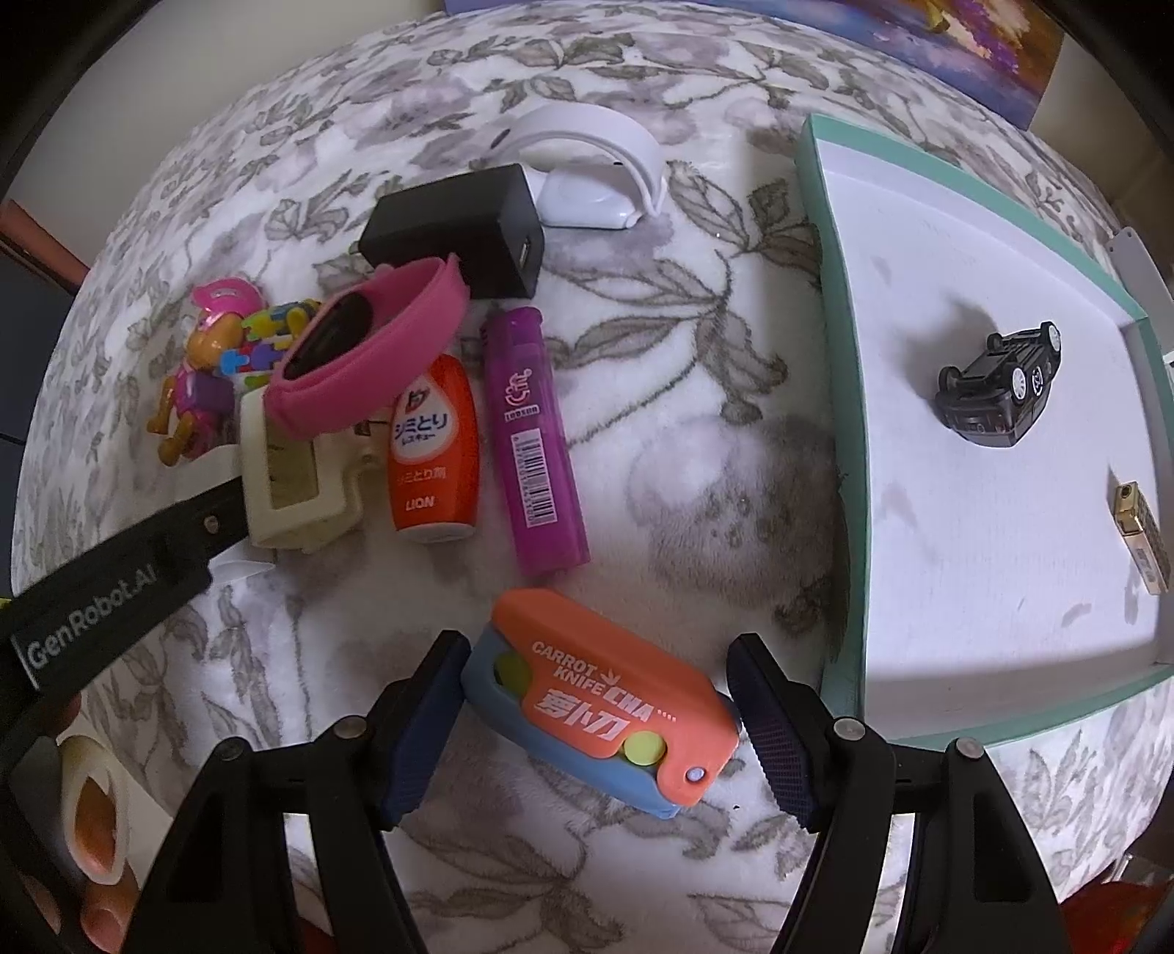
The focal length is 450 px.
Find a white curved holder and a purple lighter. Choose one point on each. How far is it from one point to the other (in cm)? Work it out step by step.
White curved holder: at (594, 166), depth ≈ 13.3 cm
Purple lighter: at (531, 439), depth ≈ 12.1 cm
Offset in the image plane ≈ 11.3 cm
Depth offset = 13.3 - 12.1 = 1.2 cm
Straight-line distance = √(offset in the image plane² + depth offset²) = √(11.3² + 1.2²) = 11.4 cm
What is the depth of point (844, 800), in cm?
5.3
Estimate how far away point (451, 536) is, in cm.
12.4
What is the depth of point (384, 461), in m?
0.124
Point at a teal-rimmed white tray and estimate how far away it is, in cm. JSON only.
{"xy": [843, 410], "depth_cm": 11.4}
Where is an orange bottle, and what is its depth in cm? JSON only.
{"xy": [434, 448], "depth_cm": 11.4}
